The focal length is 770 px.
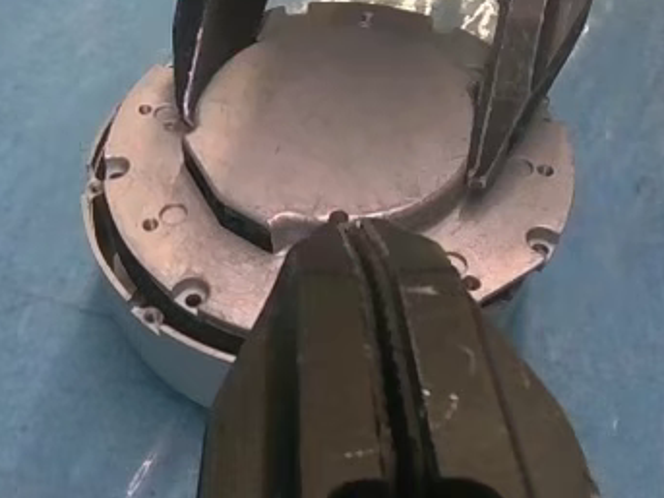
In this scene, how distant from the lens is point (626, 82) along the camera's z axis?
0.711 ft

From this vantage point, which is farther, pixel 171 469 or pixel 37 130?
pixel 37 130

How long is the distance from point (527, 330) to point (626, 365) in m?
0.020

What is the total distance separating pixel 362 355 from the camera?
70 mm

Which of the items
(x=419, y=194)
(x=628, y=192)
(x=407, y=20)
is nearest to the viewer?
(x=419, y=194)

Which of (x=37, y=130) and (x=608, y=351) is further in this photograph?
(x=37, y=130)

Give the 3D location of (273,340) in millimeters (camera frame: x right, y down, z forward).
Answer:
(-6, 9, 75)

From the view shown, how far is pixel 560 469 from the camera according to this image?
64mm

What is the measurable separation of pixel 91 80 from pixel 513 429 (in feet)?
0.605

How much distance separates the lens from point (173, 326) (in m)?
0.135

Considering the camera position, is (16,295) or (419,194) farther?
(16,295)

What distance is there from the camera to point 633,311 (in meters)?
0.173

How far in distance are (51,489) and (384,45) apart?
110 mm

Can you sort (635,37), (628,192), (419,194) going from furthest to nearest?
(635,37) → (628,192) → (419,194)

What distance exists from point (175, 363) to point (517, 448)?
0.088 metres

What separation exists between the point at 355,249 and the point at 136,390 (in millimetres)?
91

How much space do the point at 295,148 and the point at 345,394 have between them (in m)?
0.082

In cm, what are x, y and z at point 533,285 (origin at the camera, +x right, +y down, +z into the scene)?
(4.4, 0.8, 17.6)

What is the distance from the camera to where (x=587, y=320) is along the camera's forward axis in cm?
17.2

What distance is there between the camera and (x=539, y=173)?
0.470ft

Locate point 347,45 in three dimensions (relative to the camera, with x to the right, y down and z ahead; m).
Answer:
(0.003, -0.042, 0.158)

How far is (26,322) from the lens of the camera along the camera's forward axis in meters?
0.169

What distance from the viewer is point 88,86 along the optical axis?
21.5 cm
